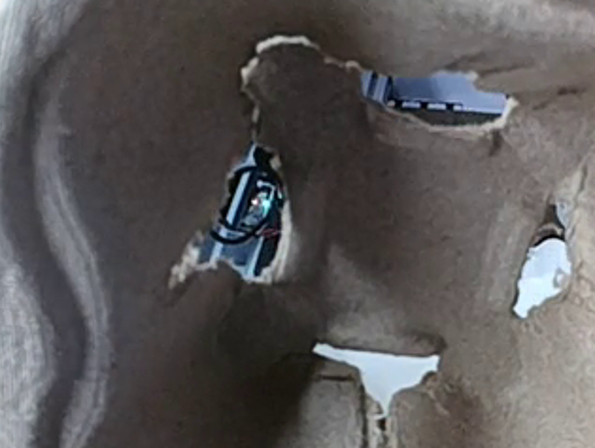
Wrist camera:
In the actual world, point [461, 23] is how far from point [424, 337]? Report lengths in centimeters.
Approx. 6.0 cm
What depth would a depth sensor at the camera report for point [27, 133]? Report lengths in centimeters.
Approx. 5.7 cm
Report the depth value at point [461, 23]. Report lengths in centimeters.
Approx. 6.1 cm
I want to know how far point [106, 273] is from the camera. Report lengths in centimeters.
Approx. 6.9 cm
In the actual world, point [106, 273] is how far from point [104, 176]? Report lengths in centimeters.
Approx. 1.1 cm
I need the actual distance from point [27, 133] to point [91, 82], not the on-screen one. Report lengths in centimeters.
Approx. 0.8 cm
